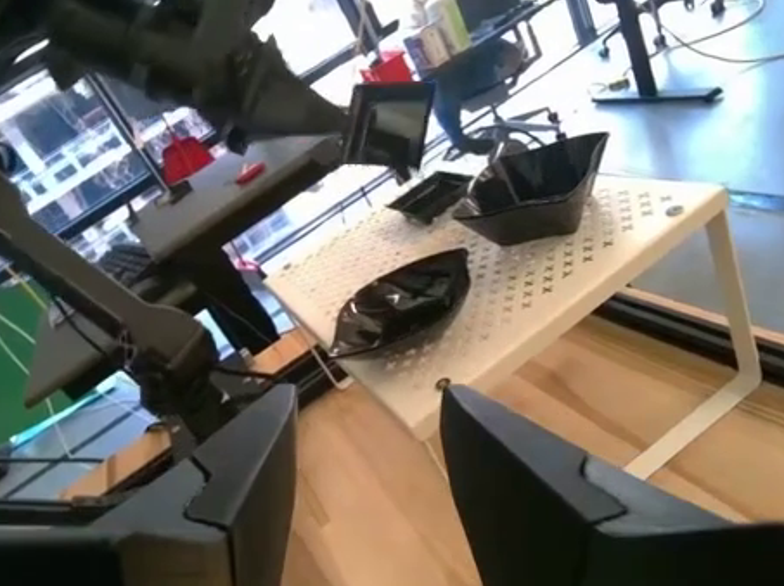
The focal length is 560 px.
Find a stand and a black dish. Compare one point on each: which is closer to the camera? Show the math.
Stand: at (646, 94), depth ≈ 289.8 cm
Black dish: at (407, 303), depth ≈ 33.8 cm
Depths: 33.8 < 289.8
Closer: black dish
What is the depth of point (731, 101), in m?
2.477
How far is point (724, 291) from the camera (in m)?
0.359
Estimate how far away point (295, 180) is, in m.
1.030
